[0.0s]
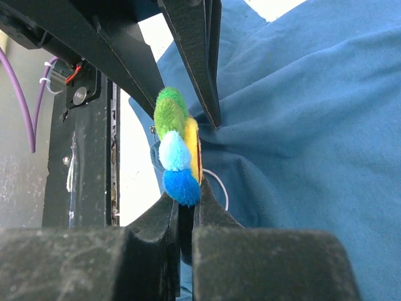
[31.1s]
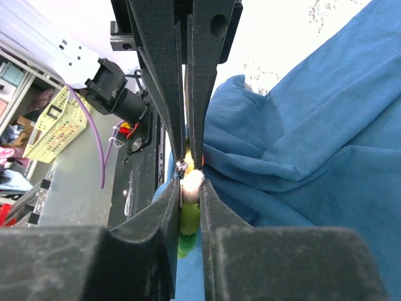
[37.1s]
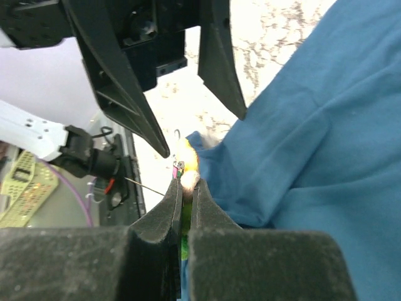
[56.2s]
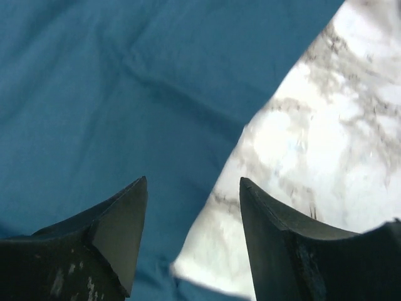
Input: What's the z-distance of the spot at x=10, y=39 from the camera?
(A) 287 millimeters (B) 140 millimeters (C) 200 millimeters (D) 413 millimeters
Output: (C)
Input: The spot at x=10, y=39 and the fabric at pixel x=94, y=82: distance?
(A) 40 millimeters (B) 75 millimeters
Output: (B)
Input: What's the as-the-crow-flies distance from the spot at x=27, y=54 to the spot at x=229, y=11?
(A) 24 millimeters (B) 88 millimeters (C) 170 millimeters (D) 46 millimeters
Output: (C)
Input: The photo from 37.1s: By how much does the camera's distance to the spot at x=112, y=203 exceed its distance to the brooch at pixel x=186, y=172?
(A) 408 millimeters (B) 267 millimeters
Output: (A)
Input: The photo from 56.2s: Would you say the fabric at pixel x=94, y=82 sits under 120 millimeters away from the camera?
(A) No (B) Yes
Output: (A)
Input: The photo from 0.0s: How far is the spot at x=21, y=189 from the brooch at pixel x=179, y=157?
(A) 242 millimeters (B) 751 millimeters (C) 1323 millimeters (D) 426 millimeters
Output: (D)
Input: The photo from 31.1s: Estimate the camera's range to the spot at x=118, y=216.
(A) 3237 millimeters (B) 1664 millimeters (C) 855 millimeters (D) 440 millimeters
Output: (D)
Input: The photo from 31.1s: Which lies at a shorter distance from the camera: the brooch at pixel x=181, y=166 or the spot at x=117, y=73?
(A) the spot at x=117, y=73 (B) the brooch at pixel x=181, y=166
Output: (B)
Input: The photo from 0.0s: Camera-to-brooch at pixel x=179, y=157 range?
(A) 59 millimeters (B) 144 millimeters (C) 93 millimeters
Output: (C)
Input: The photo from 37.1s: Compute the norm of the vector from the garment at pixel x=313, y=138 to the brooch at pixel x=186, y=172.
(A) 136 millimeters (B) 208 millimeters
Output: (B)
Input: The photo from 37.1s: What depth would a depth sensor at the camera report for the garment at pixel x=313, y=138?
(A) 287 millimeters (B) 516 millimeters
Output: (A)
